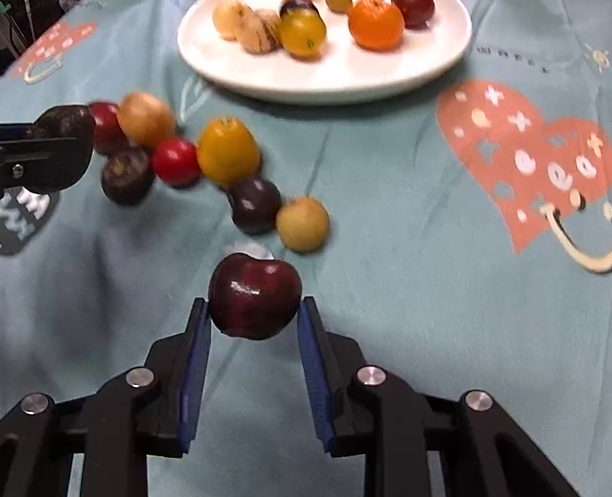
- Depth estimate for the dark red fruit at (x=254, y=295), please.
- approx. 11.0 cm
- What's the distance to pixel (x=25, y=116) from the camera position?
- approx. 28.6 cm
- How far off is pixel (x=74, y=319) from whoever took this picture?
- approx. 18.2 cm
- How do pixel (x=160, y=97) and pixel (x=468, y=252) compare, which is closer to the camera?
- pixel (x=468, y=252)
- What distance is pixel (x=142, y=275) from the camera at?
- approx. 19.3 cm
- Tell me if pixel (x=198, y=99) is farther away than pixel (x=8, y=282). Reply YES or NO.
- YES
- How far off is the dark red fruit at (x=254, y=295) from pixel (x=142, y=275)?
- approx. 11.4 cm
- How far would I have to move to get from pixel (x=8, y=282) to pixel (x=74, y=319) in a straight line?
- approx. 7.9 cm
